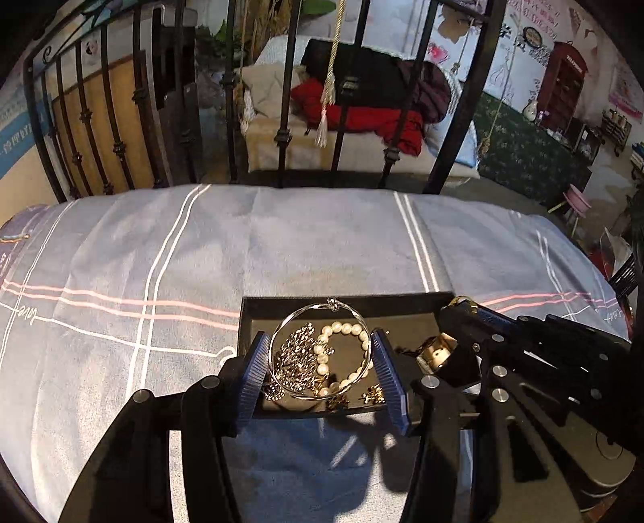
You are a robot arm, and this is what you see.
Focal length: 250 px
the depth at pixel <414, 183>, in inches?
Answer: 39.6 inches
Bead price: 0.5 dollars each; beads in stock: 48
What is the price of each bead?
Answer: Each bead costs 0.5 dollars.
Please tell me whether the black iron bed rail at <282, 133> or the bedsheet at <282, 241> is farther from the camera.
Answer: The black iron bed rail
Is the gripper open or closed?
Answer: The gripper is open, with its two fingers spread apart.
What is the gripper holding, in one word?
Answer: Bangle
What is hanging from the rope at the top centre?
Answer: A cream tassel
